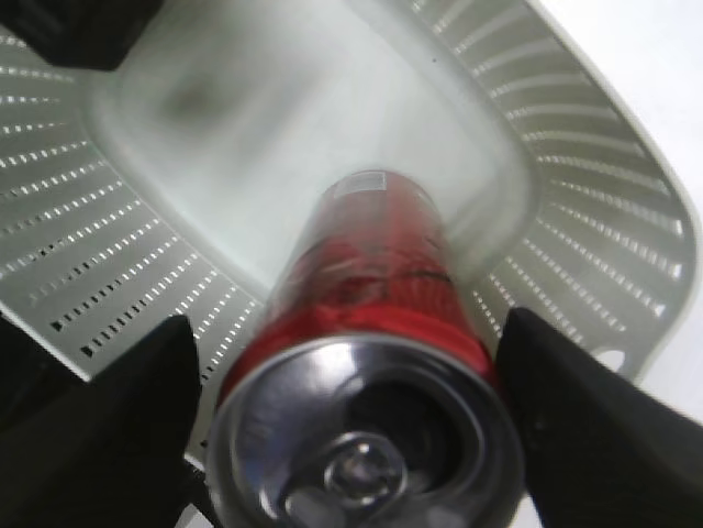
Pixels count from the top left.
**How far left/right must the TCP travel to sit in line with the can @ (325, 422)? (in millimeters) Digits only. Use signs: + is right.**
-4

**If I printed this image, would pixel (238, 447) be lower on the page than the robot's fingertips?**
yes

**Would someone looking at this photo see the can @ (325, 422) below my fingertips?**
yes

